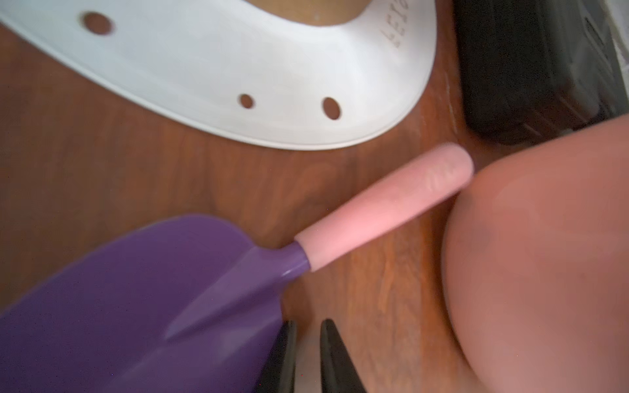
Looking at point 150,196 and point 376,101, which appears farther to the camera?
point 376,101

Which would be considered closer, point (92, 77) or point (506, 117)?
point (92, 77)

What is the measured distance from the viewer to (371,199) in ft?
0.330

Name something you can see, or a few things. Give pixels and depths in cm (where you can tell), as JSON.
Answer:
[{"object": "white reel", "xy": [238, 68], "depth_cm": 9.9}, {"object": "purple trowel", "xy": [135, 289]}]

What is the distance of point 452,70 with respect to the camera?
189 millimetres

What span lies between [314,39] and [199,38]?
0.060 m

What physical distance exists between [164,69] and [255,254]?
7.5 cm

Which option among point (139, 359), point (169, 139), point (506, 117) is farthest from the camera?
point (506, 117)

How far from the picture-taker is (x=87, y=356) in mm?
60

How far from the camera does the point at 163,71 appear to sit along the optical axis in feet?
0.278

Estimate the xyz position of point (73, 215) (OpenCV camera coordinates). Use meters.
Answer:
(-0.074, 0.004, 0.069)

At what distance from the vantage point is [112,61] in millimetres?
78

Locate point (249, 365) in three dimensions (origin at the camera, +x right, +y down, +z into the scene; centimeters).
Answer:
(-2.1, 5.3, 7.6)

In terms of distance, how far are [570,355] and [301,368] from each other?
10.5cm

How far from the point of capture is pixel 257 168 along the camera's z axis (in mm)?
99

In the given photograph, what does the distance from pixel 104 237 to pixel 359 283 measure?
10.7 cm

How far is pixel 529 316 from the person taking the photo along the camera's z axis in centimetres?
9.5

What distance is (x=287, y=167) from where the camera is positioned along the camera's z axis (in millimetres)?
106
